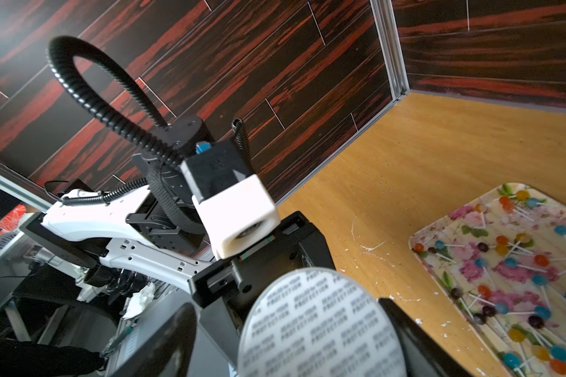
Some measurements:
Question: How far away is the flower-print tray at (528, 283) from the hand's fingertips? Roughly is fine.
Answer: 415 mm

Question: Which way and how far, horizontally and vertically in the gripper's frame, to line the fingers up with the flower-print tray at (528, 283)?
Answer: right by 349 mm, down by 159 mm

